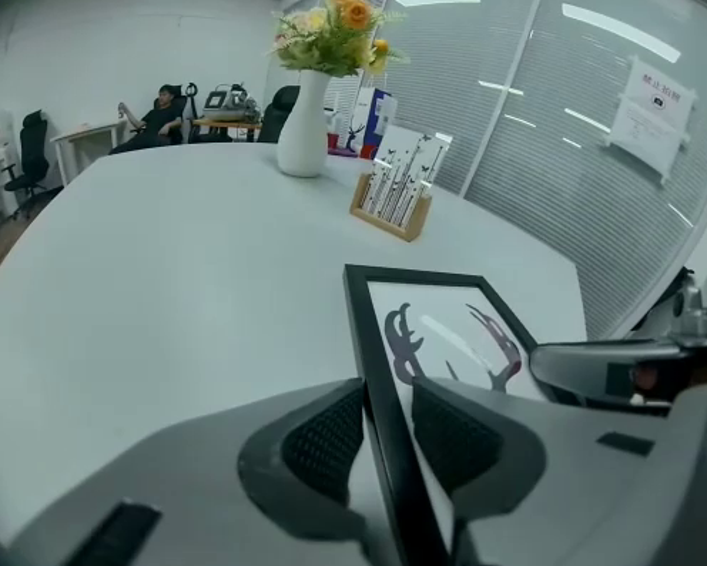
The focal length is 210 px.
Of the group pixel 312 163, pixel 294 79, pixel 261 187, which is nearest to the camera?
pixel 261 187

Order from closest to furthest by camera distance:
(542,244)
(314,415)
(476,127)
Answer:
(314,415) < (542,244) < (476,127)

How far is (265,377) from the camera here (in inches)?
4.30

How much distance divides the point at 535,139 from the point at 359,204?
1.035 meters

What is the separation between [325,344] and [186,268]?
130mm

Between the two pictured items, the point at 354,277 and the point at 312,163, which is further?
the point at 312,163

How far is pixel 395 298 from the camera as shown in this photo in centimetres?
15.9

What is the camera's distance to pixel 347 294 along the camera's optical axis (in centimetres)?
16.5

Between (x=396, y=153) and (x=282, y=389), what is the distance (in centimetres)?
28.4

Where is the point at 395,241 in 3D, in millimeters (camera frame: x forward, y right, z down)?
(261, 52, -52)

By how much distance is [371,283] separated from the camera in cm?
17.0

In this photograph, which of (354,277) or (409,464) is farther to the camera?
(354,277)

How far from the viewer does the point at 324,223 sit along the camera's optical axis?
263 mm

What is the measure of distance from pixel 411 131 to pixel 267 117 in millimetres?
1454

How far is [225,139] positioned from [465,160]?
2.084m

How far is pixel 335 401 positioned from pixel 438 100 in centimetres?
146.0

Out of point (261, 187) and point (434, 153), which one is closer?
point (434, 153)

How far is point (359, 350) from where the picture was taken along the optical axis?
0.399ft

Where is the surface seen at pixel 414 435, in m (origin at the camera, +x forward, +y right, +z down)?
(0.103, 0.031, 0.085)

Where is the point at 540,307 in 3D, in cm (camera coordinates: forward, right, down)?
(20.8, 23.1, 3.4)

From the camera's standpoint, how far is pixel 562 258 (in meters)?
0.398

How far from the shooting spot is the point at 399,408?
0.112 meters

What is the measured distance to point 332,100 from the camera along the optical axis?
5.142 feet
